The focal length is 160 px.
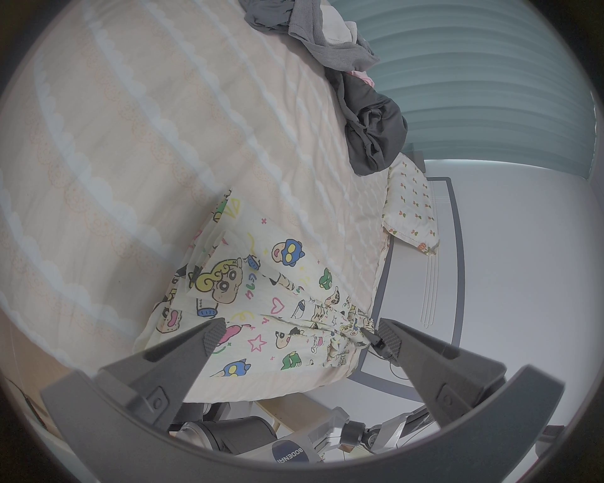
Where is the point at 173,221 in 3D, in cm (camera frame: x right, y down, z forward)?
(-11.3, -1.8, 12.1)

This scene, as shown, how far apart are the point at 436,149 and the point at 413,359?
181.2cm

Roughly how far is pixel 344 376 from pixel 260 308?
636 millimetres

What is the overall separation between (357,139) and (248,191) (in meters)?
0.362

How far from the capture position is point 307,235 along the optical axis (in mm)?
273

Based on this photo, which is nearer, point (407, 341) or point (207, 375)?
point (407, 341)

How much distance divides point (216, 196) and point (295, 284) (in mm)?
163

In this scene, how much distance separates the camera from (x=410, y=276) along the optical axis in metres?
0.782

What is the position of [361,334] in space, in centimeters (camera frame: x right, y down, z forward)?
(19.1, 29.6, 45.9)

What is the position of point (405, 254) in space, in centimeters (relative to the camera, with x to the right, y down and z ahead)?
(61.8, 7.5, 86.5)

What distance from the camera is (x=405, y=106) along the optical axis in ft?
2.918

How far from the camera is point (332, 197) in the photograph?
328 millimetres

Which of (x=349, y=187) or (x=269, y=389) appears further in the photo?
(x=349, y=187)

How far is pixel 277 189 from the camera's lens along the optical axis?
0.216 meters

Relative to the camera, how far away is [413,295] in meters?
0.719

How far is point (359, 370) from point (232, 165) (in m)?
0.913

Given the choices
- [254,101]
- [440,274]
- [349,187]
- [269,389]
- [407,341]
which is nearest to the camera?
[407,341]

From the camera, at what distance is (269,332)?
200 mm

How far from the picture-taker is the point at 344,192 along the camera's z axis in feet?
1.236

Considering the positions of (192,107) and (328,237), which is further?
(328,237)

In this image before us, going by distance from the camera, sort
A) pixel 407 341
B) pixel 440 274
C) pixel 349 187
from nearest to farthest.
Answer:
1. pixel 407 341
2. pixel 349 187
3. pixel 440 274

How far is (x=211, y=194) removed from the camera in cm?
14.8

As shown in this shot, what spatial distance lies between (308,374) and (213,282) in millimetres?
351
